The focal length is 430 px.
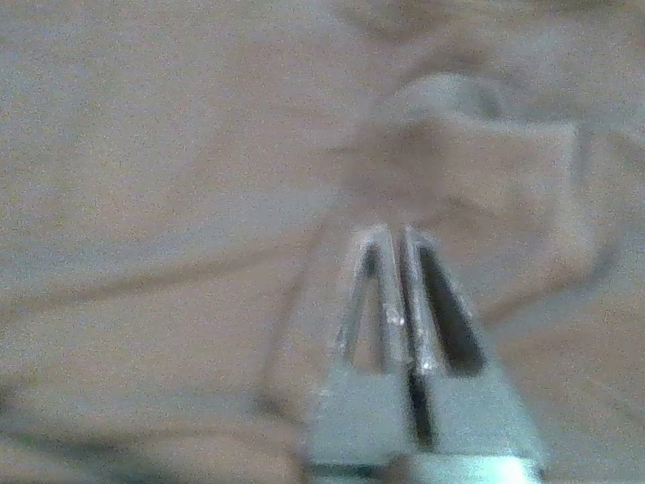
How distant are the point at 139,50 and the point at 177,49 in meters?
0.017

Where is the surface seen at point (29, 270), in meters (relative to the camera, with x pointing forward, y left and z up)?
(0.201, 0.129, -0.013)

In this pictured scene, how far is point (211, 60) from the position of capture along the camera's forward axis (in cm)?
19.9

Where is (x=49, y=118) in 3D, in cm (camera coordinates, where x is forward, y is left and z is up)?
(20.4, 12.2, 5.5)

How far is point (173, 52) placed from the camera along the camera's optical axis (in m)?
0.200

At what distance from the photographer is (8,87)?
0.669ft

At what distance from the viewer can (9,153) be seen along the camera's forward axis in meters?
0.201

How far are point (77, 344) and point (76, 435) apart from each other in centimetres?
4.1

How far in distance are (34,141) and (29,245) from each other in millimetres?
46

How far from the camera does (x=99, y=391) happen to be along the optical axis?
195mm

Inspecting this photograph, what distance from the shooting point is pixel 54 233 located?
203 millimetres

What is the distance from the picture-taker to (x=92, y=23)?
204 millimetres

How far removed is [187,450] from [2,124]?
0.165m

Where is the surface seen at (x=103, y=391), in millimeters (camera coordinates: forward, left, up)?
(195, 95, -65)

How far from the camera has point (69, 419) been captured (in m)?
0.197

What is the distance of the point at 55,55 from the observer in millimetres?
206

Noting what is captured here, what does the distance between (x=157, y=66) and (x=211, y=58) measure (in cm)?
2.5

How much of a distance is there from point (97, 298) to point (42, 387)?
4.5 cm
